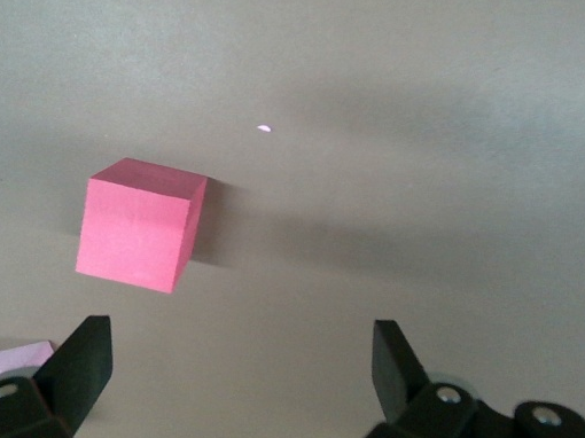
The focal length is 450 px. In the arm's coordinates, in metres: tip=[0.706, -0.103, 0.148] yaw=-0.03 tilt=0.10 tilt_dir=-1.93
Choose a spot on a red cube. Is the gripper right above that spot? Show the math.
Red cube: at (141, 223)
Going straight down, the gripper lands at: (263, 223)
Offset right in the image: about -0.068 m
Offset up in the image: about 0.018 m
Image right, in the arm's axes = (cos(yaw), sin(yaw)) = (cos(-0.03), sin(-0.03)) = (1.000, -0.030)
Image up, in the arm's axes = (-sin(yaw), cos(yaw)) = (0.030, 1.000)
Move = offset right * image right + offset up * image up = -0.068 * (1.000, -0.030) + 0.018 * (0.030, 1.000) = (-0.067, 0.020) m
Goal = tip + move = (0.706, -0.103) + (-0.067, 0.020) = (0.639, -0.083) m
Length of the move = sqrt((-0.067)^2 + 0.020^2) = 0.070 m
Lined up (within 0.02 m)? 0.070 >= 0.02, so no
